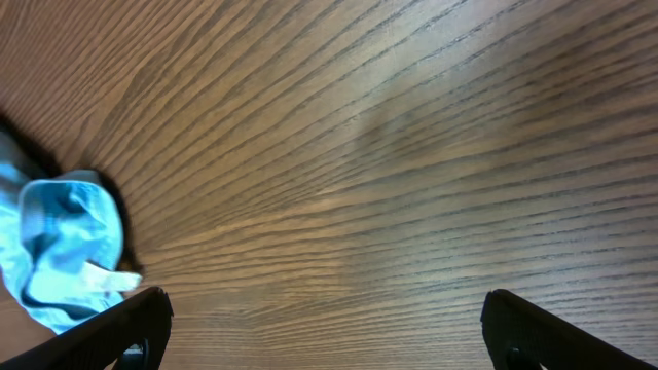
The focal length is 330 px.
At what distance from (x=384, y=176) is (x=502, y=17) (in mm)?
87

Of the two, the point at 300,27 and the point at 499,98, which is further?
the point at 300,27

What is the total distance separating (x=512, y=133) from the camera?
0.145 meters

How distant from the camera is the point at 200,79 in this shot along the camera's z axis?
0.204 meters

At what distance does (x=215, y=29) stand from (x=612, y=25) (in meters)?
0.181

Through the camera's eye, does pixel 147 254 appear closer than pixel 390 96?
No

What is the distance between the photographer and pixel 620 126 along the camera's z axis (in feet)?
0.422

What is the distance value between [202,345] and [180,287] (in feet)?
0.231

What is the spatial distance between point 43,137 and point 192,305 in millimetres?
205

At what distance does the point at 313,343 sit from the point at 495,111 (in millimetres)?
206

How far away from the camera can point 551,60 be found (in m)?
0.130

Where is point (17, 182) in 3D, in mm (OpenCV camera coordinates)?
(-277, -1, 297)

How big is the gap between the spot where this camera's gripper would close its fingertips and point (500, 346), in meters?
0.047

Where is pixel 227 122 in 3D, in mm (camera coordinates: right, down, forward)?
(-61, -38, 207)

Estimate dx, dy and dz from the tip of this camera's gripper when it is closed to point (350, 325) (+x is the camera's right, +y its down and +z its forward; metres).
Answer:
(0.017, 0.063, 0.135)

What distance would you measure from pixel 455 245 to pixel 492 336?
0.089 m

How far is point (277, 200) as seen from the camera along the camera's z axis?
21.5cm

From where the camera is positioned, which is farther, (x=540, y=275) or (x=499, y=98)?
(x=540, y=275)

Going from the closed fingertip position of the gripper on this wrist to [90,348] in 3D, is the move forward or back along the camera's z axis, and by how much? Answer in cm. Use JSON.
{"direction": "back", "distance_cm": 3.1}

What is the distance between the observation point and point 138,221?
0.289 m

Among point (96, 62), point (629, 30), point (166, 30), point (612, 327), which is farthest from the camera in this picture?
point (96, 62)

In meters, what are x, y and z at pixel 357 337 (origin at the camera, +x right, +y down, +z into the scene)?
(0.022, 0.107, 0.232)

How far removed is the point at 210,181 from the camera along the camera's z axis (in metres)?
0.234

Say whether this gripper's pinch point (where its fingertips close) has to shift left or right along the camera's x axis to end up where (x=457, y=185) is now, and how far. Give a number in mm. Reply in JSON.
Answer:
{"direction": "right", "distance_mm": 65}

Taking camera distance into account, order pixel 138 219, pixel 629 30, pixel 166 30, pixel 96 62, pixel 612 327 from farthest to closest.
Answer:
pixel 138 219, pixel 96 62, pixel 166 30, pixel 612 327, pixel 629 30

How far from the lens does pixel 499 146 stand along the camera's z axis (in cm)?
14.9

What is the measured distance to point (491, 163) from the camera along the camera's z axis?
15.3 cm
